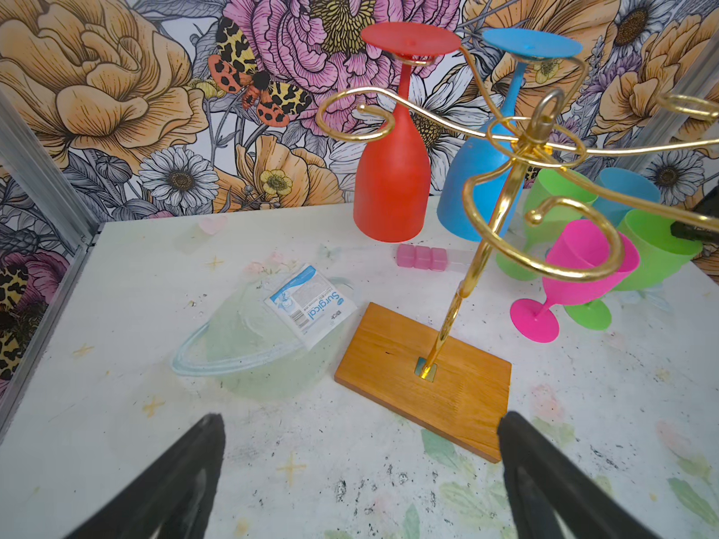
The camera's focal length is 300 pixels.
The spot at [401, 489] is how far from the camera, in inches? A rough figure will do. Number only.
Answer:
13
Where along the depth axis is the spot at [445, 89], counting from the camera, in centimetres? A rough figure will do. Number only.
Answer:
53
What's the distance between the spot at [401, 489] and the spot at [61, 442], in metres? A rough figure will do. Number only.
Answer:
0.38
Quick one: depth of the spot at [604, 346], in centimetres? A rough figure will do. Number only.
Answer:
46
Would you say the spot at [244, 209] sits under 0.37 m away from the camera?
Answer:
no
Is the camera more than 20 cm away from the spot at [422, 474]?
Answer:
yes
